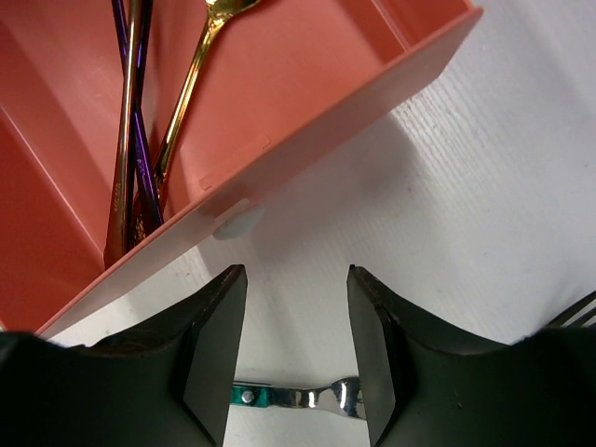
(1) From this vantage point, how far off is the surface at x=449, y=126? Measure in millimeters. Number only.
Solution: 196
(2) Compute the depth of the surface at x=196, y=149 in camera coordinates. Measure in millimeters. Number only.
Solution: 175
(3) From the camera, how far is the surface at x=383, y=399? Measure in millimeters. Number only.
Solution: 86
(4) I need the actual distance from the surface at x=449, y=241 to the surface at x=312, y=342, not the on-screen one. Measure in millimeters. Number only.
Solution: 95
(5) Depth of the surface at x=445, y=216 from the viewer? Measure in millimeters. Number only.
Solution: 196
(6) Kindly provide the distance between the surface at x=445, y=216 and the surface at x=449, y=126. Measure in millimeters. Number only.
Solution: 49
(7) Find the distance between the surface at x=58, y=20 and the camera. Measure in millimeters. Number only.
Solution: 181
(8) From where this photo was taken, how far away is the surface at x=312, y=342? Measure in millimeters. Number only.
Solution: 213
